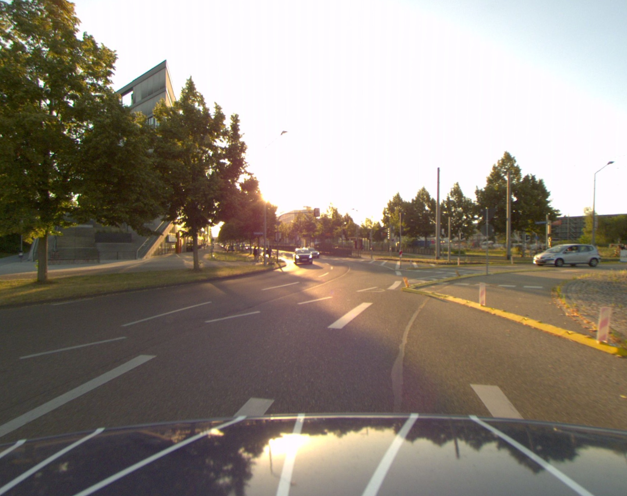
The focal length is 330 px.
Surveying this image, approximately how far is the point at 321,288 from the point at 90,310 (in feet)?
24.9

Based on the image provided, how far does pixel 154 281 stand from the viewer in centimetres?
1668

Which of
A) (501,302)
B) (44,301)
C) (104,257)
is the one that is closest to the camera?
(501,302)

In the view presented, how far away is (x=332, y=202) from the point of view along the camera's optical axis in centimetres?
5295

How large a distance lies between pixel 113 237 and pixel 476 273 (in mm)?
40142

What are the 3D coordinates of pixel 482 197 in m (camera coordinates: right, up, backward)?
(24.63, 7.39, -49.87)

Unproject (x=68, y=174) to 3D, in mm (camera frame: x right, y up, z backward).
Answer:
(-10842, 3229, -14382)

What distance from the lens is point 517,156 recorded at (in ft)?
162

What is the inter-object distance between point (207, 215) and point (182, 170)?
2899 mm

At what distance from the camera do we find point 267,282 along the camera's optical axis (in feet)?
52.5

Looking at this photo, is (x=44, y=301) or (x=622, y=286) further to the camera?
(x=622, y=286)

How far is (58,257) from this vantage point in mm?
29485

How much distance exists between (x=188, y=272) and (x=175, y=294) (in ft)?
34.9

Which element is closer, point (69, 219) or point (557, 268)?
point (69, 219)

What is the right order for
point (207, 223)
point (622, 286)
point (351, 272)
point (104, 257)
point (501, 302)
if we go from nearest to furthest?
point (501, 302) < point (622, 286) < point (351, 272) < point (207, 223) < point (104, 257)

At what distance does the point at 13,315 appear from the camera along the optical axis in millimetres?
8521

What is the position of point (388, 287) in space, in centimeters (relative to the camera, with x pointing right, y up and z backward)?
(283, -150, -1286)

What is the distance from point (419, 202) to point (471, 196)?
10358mm

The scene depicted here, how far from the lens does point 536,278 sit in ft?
50.1

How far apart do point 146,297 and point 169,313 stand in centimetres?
355

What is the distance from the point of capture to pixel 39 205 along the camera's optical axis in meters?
14.7

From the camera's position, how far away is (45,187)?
14.7 m

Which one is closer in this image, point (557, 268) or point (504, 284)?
point (504, 284)
